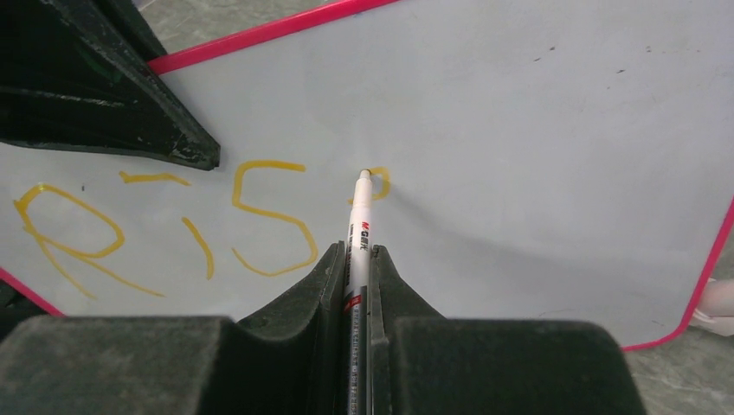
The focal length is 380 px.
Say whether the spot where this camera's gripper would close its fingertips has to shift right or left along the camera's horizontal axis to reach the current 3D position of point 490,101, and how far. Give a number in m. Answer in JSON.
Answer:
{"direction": "right", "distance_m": 0.057}

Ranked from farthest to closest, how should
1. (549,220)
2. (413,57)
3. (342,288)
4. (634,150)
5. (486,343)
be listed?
1. (549,220)
2. (634,150)
3. (413,57)
4. (342,288)
5. (486,343)

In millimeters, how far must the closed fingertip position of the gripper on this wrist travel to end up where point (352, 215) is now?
16

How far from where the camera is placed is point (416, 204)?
0.20 metres

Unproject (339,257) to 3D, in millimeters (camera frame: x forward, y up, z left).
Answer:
(123, -17, 11)

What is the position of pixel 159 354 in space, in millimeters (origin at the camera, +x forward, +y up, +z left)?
(33, -13, 19)

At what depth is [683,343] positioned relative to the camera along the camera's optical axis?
310 millimetres

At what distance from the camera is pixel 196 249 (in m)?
0.21

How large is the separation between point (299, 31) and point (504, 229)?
14.7 centimetres

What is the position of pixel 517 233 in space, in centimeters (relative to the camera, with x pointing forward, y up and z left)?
(21.5, -1.6, -8.2)

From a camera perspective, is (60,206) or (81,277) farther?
(81,277)

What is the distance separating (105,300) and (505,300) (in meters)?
0.26

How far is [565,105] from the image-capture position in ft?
0.55

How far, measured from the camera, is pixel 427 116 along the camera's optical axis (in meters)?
0.17

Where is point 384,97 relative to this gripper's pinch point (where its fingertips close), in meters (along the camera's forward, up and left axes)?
(0.013, 0.066, -0.010)

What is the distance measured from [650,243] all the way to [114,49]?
28.9cm

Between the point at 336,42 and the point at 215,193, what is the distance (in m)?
0.10

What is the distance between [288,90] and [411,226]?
96 millimetres

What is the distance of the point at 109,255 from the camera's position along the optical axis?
21.2 centimetres

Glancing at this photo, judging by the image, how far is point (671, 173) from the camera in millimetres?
194

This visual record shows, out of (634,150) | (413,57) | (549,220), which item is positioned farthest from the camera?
(549,220)

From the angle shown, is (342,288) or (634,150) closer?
(342,288)

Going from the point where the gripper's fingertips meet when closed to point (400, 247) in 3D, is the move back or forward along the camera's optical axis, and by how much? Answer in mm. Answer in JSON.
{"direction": "forward", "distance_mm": 68}

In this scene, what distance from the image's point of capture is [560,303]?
0.843 ft

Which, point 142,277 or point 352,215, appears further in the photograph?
point 142,277

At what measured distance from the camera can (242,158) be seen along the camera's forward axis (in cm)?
17.8

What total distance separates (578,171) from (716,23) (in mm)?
77
